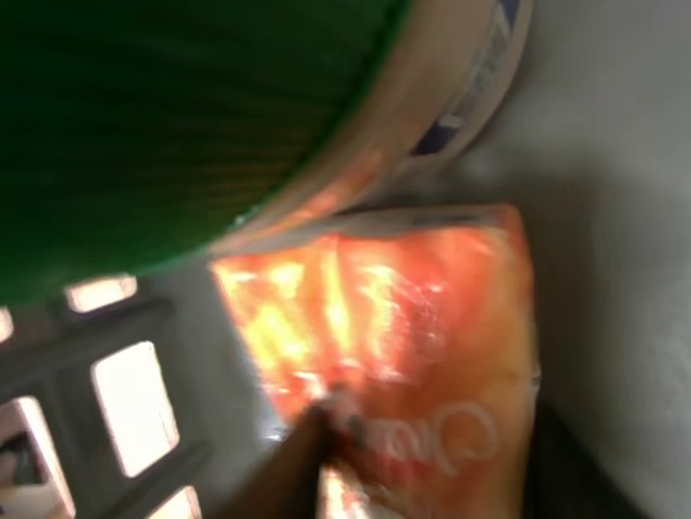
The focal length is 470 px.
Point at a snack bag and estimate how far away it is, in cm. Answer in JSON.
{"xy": [382, 310], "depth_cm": 7.4}
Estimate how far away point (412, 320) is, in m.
0.073
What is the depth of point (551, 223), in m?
0.089
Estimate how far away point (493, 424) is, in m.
0.072
